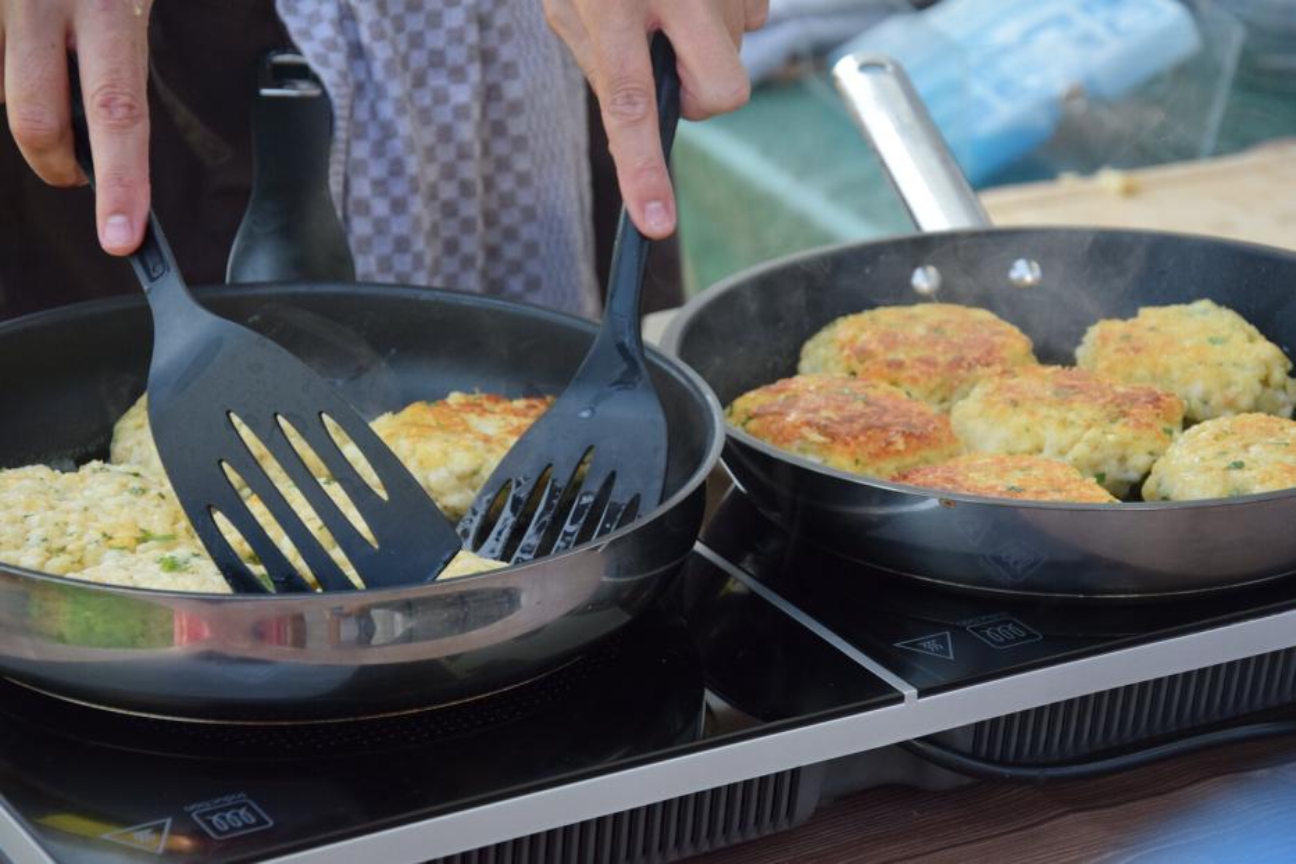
So how far away from us is the browned patty at column 920, row 347 in this picture? Roughly is fine. -> about 102 cm
In terms of distance from the camera, by what margin does the pan handle at column 289, row 182 exceed the black slotted spatula at column 266, row 407? Roughly is fine. -> about 17 cm
From this vantage point, how far off is the spatula handle at column 627, row 229? Roughly is fine. -> about 84 cm
what depth is the spot at column 920, row 718 at
Roughly is fine. -> about 77 cm
